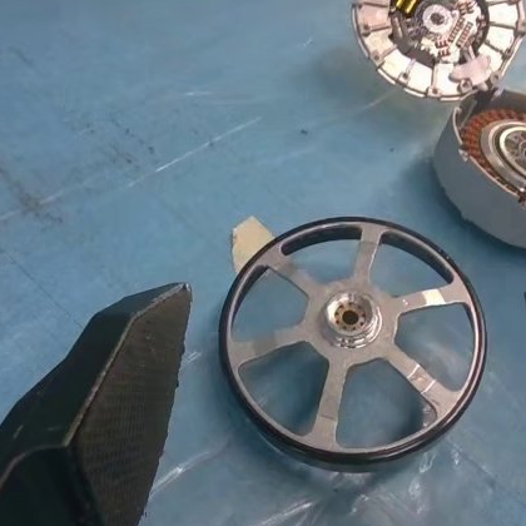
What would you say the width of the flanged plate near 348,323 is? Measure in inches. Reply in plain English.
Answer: For the flanged plate near 348,323, the width is 3.2 inches.
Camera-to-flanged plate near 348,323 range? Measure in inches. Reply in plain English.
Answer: Looking through the camera, the flanged plate near 348,323 is about 6.1 inches away.
